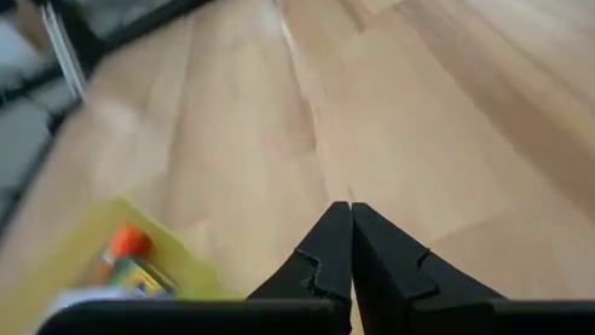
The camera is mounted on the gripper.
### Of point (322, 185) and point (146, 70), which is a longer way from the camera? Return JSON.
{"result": "point (146, 70)"}

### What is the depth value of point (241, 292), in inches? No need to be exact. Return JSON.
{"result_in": 9}

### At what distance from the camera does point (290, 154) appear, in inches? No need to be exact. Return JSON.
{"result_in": 12}

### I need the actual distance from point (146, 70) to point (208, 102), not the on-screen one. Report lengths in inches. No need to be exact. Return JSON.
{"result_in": 8}

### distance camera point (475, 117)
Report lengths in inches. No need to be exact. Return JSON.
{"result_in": 10}

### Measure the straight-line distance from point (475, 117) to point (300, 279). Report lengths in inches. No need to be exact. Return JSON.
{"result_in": 9}

